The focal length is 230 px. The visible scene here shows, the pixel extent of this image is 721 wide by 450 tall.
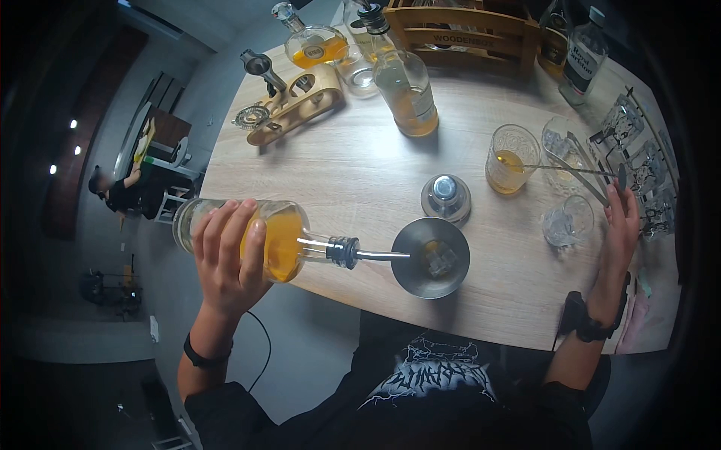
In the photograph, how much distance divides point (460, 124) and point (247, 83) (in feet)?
2.486

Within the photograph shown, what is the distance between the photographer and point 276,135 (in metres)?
0.540

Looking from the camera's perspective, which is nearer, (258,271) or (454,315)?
(258,271)

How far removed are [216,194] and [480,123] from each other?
720 millimetres

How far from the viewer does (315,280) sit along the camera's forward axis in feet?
1.464

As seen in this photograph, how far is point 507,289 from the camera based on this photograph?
314 millimetres

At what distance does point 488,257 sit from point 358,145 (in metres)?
0.328

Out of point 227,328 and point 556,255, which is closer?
point 227,328

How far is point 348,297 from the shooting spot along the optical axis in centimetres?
41.6

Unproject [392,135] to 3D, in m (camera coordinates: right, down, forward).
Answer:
(0.066, -0.178, 0.434)

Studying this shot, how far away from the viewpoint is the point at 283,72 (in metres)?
0.599

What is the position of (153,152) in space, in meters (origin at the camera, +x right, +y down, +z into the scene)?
(-1.851, -0.696, 1.389)

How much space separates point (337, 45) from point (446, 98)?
30.4 centimetres

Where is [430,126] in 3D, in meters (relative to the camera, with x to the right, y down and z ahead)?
(0.135, -0.185, 0.392)

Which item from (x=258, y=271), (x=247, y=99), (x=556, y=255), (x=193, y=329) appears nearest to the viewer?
(x=258, y=271)

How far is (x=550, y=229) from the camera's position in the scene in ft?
0.899

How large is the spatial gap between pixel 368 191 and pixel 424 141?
0.481 feet

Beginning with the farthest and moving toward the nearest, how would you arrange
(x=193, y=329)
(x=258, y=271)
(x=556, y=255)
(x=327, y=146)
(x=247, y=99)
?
(x=247, y=99), (x=327, y=146), (x=556, y=255), (x=193, y=329), (x=258, y=271)

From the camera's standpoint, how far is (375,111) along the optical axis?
45.7 cm

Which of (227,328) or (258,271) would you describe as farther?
(227,328)

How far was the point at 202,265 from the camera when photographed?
203 millimetres

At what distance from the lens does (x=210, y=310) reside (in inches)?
9.01

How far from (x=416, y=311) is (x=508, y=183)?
10.12 inches
